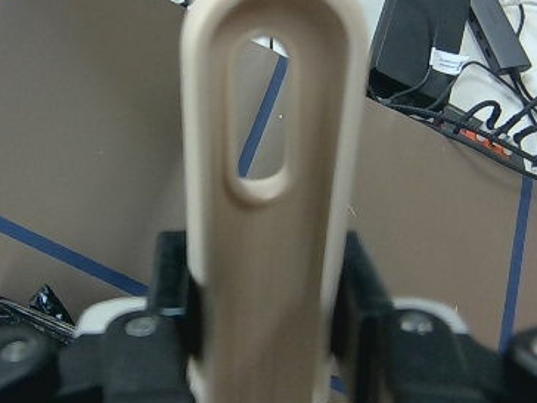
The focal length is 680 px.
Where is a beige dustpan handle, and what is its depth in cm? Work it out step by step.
Position in the image: (266, 238)
Endpoints: (188, 215), (345, 215)
Apparent size = 345 - 188 = 157 px
Physical size: about 3.1 cm
Depth = focal length * physical size / apparent size = 680 * 3.1 / 157 = 13.4 cm
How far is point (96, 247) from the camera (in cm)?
49.3
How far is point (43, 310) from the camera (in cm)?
45.7
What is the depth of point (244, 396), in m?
0.160
